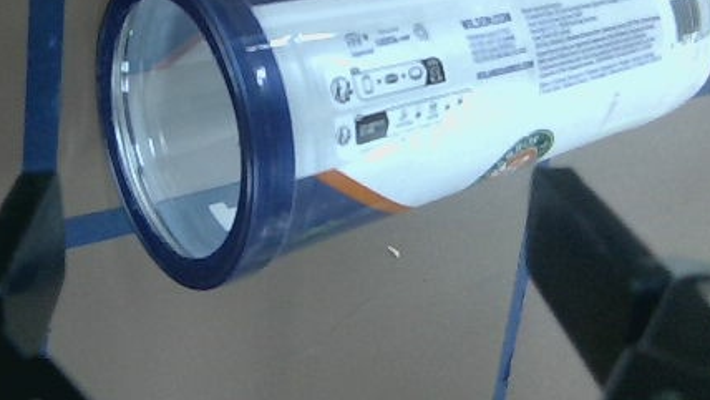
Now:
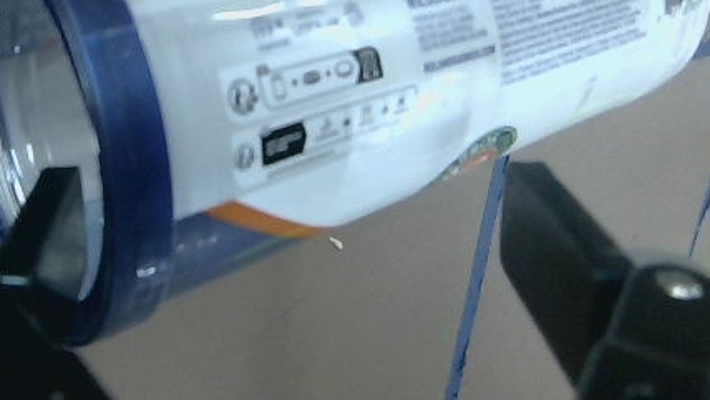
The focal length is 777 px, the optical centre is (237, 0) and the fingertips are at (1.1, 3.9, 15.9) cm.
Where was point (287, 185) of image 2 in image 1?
[374, 162]
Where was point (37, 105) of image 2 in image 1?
[155, 109]
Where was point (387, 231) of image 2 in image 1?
[438, 243]
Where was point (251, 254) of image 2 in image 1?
[346, 223]
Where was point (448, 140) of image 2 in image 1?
[497, 136]
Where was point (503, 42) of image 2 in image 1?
[539, 58]
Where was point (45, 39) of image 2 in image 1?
[164, 58]
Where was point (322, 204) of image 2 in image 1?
[400, 183]
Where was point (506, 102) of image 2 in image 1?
[544, 108]
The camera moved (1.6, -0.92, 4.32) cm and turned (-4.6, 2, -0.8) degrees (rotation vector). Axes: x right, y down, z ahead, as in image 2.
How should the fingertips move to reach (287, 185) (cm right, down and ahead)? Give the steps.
Same point in image 1: (374, 162)
Lens distortion: small
Without the rotation = (374, 162) rotated by (4.6, -2, 0.8) degrees = (343, 99)
Shift in y = 99 − 185 = -86 px
Pixels from centre = 99 − 0 = 99 px
Depth = (focal length × move down − pixels from centre × move ahead) ÷ shift = (777 × (-0.92) − 99 × 4.32) ÷ (-86) = (-714.84 − 427.68) ÷ (-86) = -1142.52 ÷ (-86) = 13.3 cm
Right of the camera = (x − centre x) × depth ÷ focal length = (287 − 237) × 13.3 ÷ 777 = 0.9 cm
Down from the camera = (y − centre y) × depth ÷ focal length = (185 − 0) × 13.3 ÷ 777 = 3.2 cm
From the fingertips = (right, down, depth) − fingertips = (0.9, 3.2, 13.3) − (1.1, 3.9, 15.9) = (-0.2, -0.7, -2.6) cm
Between the fingers? maybe
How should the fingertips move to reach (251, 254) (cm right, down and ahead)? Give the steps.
Same point in image 1: (346, 223)
Lens distortion: small
Without the rotation = (346, 223) rotated by (4.6, -2, 0.8) degrees = (314, 157)
Shift in y = 157 − 254 = -97 px
Pixels from centre = 157 − 0 = 157 px
Depth = (focal length × move down − pixels from centre × move ahead) ÷ shift = (777 × (-0.92) − 157 × 4.32) ÷ (-97) = (-714.84 − 678.24) ÷ (-97) = -1393.08 ÷ (-97) = 14.4 cm
Right of the camera = (x − centre x) × depth ÷ focal length = (251 − 237) × 14.4 ÷ 777 = 0.3 cm
Down from the camera = (y − centre y) × depth ÷ focal length = (254 − 0) × 14.4 ÷ 777 = 4.7 cm
From the fingertips = (right, down, depth) − fingertips = (0.3, 4.7, 14.4) − (1.1, 3.9, 15.9) = (-0.8, 0.8, -1.5) cm
Between the fingers? yes
